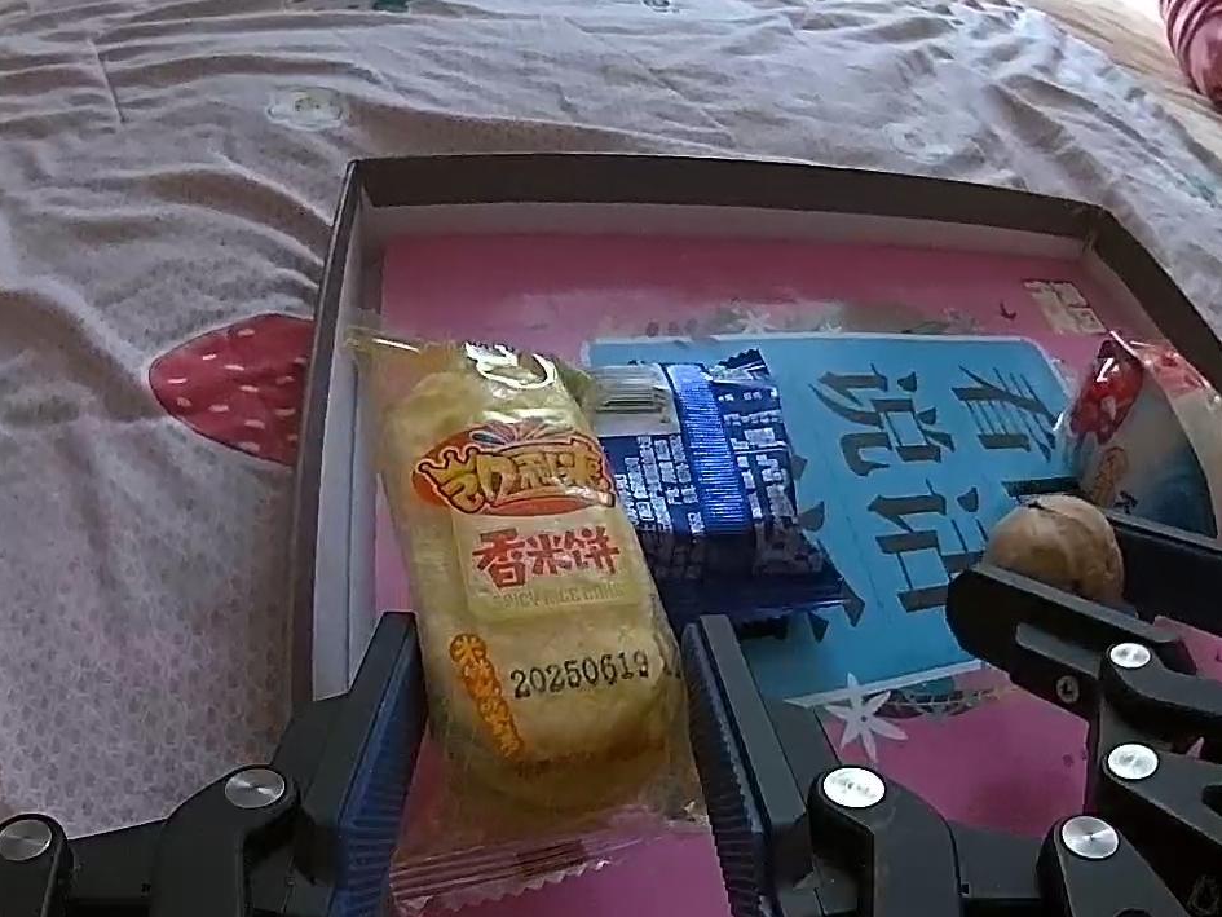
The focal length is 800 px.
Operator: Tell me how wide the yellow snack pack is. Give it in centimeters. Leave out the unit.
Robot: 3.6
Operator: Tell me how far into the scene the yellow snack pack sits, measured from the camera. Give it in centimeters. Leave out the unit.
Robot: 11.2
